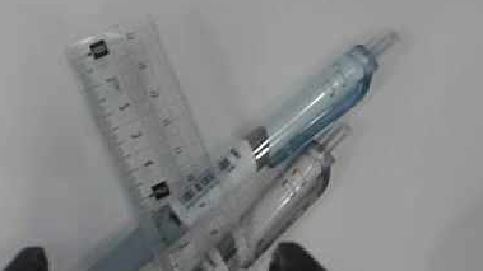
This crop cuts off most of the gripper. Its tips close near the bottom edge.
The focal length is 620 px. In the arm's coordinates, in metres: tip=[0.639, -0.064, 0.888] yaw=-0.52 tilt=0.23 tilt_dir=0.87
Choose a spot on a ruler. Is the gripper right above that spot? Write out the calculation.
Ruler: pixel (135, 98)
Where the gripper would land: (140, 159)
Error right in the picture ≈ -0.002 m
Error up in the picture ≈ 0.019 m
Picture right, in the arm's axes = (cos(yaw), sin(yaw)) = (cos(-0.52), sin(-0.52)) = (0.868, -0.497)
Picture up, in the arm's axes = (-sin(yaw), cos(yaw)) = (0.497, 0.868)
Move = error right · picture right + error up · picture up = -0.002 · (0.868, -0.497) + 0.019 · (0.497, 0.868) = (0.008, 0.017) m
New position = tip + move = (0.639, -0.064) + (0.008, 0.017) = (0.647, -0.047) m
Distance to move = √(0.008² + 0.017²) = 0.019 m
Lined up (within 0.02 m)? 0.019 < 0.02, so yes
